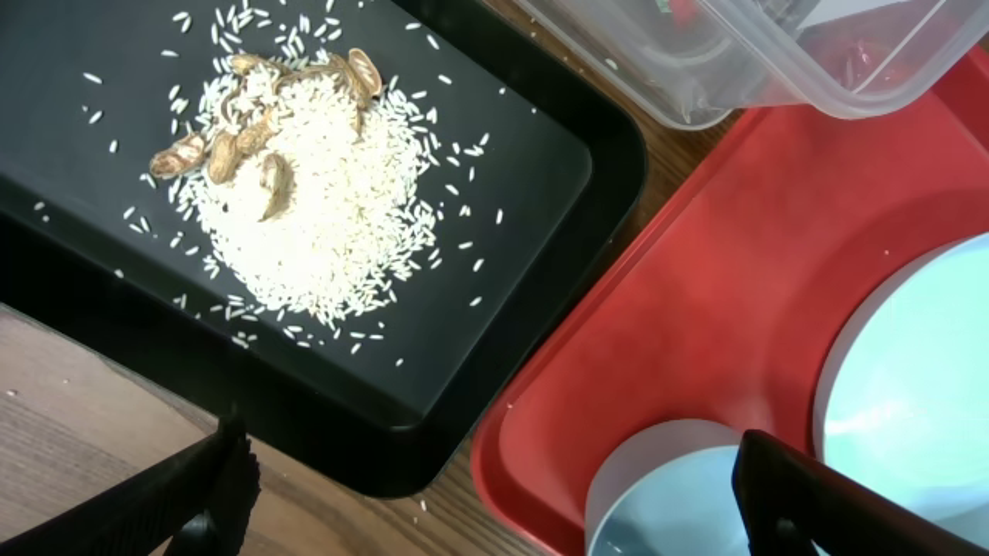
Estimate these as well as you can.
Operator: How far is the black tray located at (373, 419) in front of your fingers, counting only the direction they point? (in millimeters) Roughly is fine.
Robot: 118 mm
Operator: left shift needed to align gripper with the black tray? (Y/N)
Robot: Y
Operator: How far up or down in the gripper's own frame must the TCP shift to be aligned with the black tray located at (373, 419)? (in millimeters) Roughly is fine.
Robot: 96 mm down
